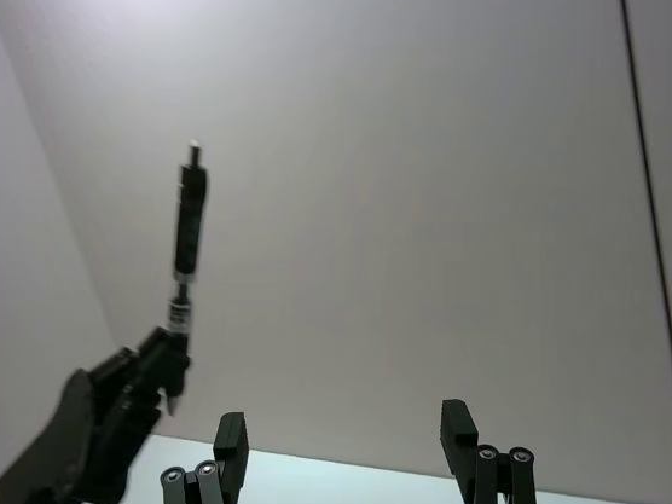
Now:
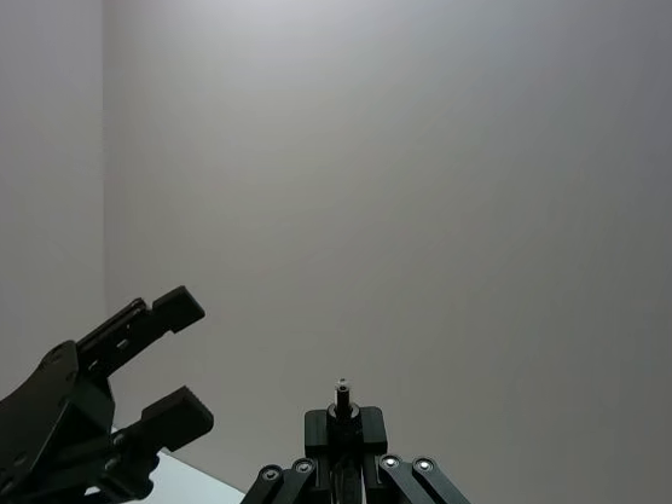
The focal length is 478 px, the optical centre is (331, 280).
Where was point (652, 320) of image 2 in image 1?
[580, 198]
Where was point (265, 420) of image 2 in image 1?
[283, 387]
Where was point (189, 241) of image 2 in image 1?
[163, 249]
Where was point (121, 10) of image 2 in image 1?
[22, 47]
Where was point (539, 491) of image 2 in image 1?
[529, 373]
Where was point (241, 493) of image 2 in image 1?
[283, 456]
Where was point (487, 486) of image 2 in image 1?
[486, 383]
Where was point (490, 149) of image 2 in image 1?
[401, 84]
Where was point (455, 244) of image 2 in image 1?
[396, 181]
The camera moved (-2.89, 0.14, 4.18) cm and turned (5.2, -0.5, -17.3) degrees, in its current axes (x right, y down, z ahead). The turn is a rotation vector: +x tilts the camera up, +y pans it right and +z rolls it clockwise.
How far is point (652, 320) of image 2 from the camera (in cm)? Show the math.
Match in image 1: (580, 198)
Lens distortion: small
With the camera's turn undone = (580, 198) rotated by (-5.2, 0.5, 17.3) degrees = (591, 319)
Disparity in x = 591 - 652 = -61 px
Pixels from centre = 591 - 331 = 260 px
Depth = (focal length * move right - pixels from centre * move ahead) / disparity = (478 * (-2.89) - 260 * 4.18) / (-61) = (-1381.42 - 1086.8) / (-61) = -2468.22 / (-61) = 40.5 cm
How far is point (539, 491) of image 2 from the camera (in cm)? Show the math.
Match in image 1: (529, 373)
Lens distortion: small
With the camera's turn undone = (529, 373) rotated by (-5.2, 0.5, 17.3) degrees = (495, 476)
Disparity in x = 495 - 539 = -44 px
Pixels from centre = 495 - 331 = 164 px
Depth = (focal length * move right - pixels from centre * move ahead) / disparity = (478 * (-2.89) - 164 * 4.18) / (-44) = (-1381.42 - 685.52) / (-44) = -2066.94 / (-44) = 47.0 cm
